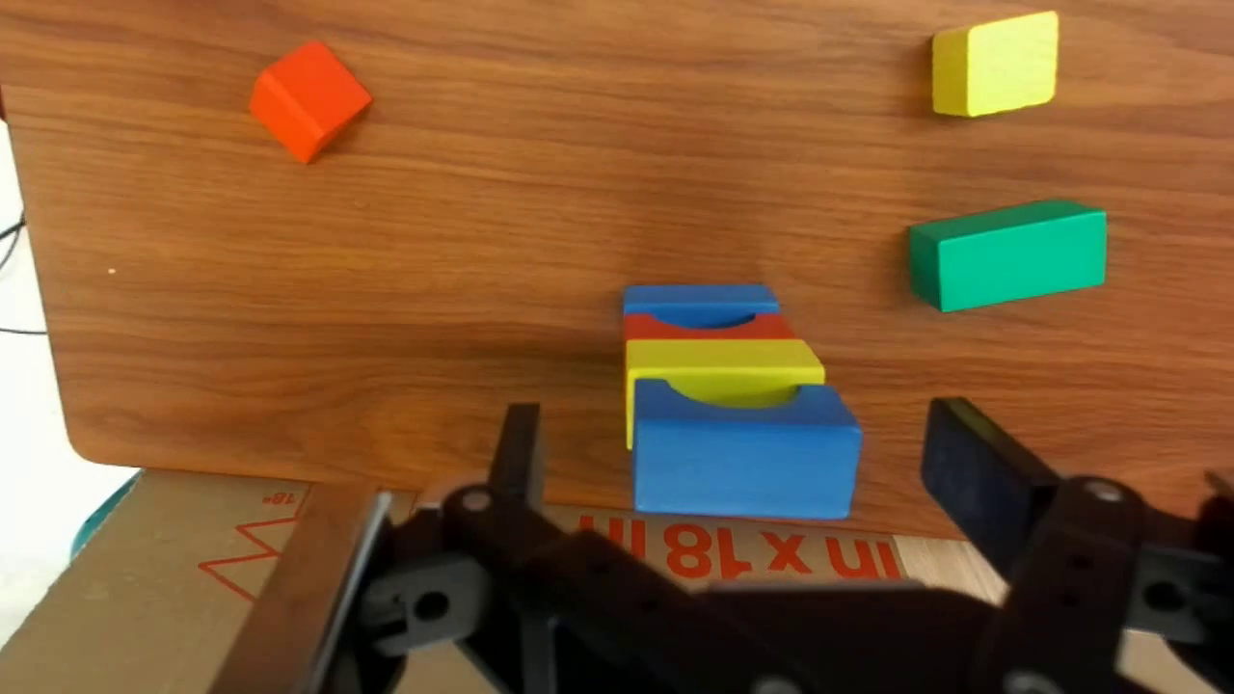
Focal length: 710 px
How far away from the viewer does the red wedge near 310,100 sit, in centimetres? I'd say 25.8 cm.
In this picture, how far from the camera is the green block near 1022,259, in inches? It's 10.3 in away.
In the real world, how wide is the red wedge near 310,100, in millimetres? Approximately 38 mm.
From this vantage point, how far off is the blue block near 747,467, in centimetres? 19.2 cm or so.
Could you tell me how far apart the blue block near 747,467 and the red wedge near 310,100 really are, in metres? I'd say 0.203 m.
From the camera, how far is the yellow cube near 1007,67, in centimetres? About 23.7 cm.
